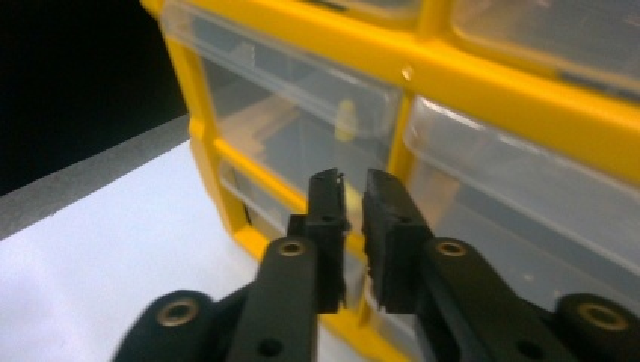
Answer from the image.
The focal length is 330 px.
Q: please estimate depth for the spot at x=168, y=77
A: roughly 111.3 cm
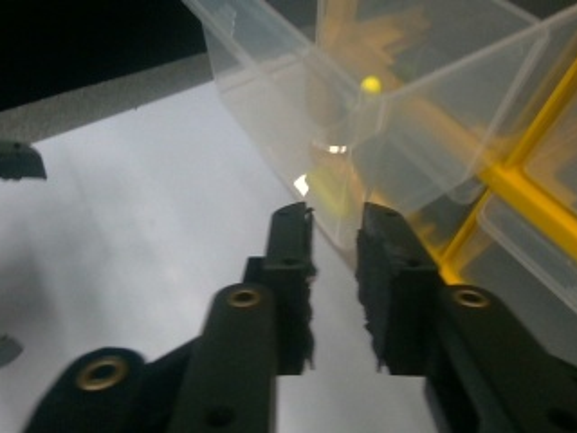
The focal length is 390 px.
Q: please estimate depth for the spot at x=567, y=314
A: roughly 18.6 cm
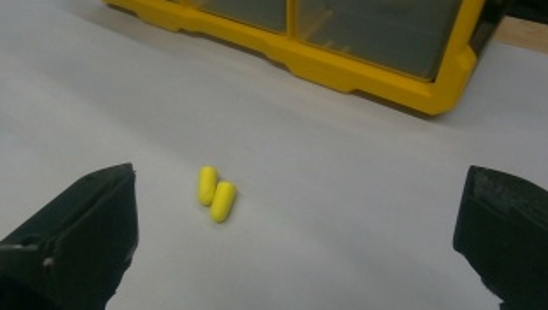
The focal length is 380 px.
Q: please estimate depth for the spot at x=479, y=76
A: roughly 31.1 cm
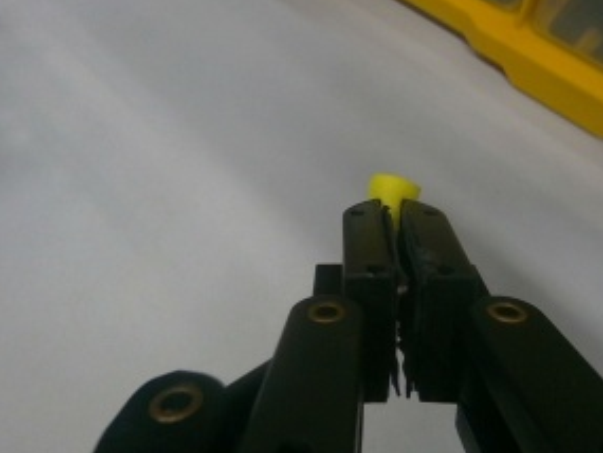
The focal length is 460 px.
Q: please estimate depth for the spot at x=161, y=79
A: roughly 25.1 cm
